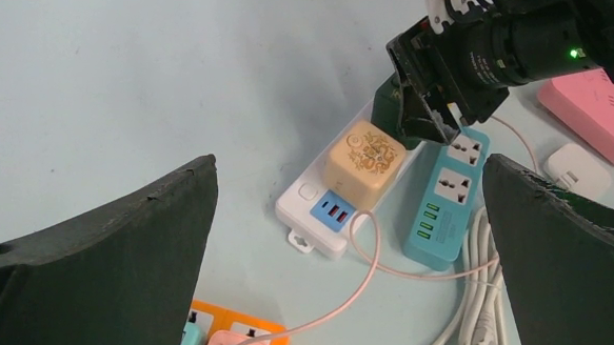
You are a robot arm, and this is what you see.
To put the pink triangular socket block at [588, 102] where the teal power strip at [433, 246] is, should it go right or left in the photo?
left

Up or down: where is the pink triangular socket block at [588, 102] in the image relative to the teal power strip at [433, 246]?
up

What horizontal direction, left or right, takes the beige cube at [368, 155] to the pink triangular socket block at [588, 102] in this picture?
right

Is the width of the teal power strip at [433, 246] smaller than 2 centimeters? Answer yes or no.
no

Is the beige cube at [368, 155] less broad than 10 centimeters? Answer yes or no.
yes

